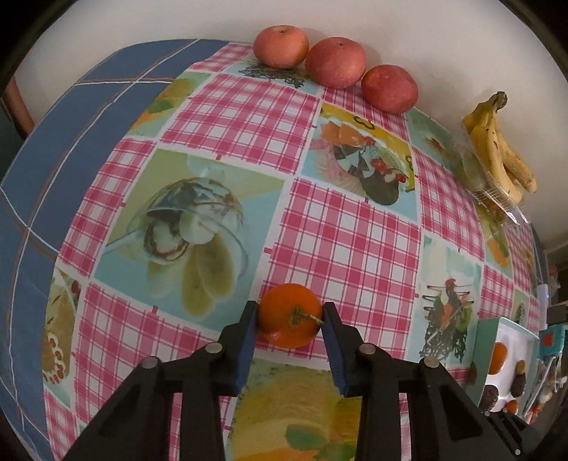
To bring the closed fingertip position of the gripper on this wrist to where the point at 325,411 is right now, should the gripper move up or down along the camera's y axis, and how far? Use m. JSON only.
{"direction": "down", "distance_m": 0.077}

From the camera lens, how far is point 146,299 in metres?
0.115

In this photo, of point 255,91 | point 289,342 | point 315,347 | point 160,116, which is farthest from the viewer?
point 255,91

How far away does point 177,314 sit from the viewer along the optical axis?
0.118 meters

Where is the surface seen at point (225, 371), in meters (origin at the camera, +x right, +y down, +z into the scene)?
(-0.023, 0.044, 0.068)

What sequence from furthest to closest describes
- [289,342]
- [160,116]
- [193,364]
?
[160,116], [289,342], [193,364]

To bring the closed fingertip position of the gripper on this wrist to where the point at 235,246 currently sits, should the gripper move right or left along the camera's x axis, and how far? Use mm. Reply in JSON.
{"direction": "left", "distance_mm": 33}

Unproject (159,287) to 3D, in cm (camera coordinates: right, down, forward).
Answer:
(-8.1, 2.4, 12.0)

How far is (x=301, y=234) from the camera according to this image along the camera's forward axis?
14.9cm

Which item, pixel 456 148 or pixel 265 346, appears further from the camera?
pixel 456 148

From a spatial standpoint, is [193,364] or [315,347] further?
[315,347]

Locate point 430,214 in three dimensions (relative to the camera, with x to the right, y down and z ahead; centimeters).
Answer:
(14.2, -3.5, 18.2)

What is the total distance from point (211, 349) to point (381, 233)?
146 millimetres

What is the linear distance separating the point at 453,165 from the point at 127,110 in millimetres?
426

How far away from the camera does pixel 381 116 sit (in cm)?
22.1

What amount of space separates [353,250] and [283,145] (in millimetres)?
101

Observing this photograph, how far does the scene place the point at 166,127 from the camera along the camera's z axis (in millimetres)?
151

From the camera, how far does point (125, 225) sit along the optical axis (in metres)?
0.124

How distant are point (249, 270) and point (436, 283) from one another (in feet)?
0.536

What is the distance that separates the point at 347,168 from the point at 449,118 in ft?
0.993

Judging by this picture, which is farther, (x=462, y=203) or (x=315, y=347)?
(x=462, y=203)

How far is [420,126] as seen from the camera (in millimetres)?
243

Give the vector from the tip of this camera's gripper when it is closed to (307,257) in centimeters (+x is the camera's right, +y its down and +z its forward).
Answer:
(1.3, -2.9, 1.5)

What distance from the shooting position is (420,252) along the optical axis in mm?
167

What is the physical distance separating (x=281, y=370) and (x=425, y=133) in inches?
13.56

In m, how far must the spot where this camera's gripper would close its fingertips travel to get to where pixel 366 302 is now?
0.059

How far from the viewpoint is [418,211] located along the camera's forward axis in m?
0.179
